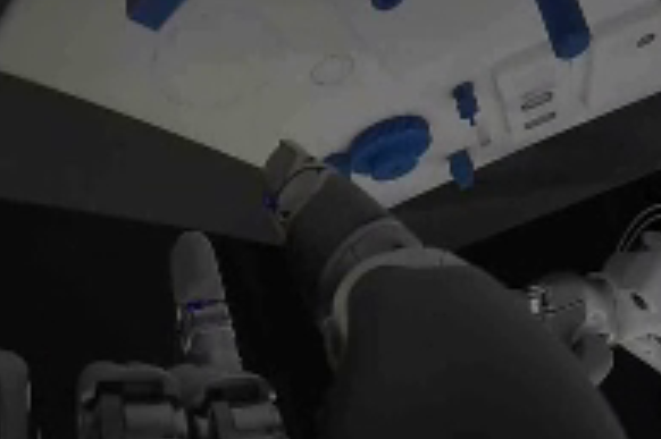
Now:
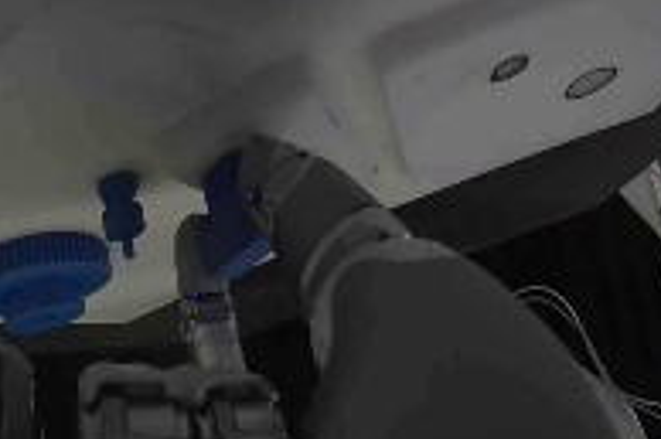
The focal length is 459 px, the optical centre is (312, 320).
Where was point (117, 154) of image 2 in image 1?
[471, 72]
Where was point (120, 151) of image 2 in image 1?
[474, 70]
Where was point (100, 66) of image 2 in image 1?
[497, 29]
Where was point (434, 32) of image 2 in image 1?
[613, 25]
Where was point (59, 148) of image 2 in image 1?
[455, 63]
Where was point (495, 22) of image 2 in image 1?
[638, 21]
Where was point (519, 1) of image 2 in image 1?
[648, 11]
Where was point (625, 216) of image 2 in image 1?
out of view
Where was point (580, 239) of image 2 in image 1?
out of view
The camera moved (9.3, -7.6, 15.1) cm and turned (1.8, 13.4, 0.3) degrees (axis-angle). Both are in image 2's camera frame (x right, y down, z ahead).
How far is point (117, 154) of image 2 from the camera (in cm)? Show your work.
In image 1: (471, 72)
Lens distortion: too large to triangulate
Depth by eye: about 12.6 cm
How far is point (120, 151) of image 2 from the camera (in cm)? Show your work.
In image 1: (474, 70)
Lens distortion: too large to triangulate
Depth by eye: about 12.5 cm
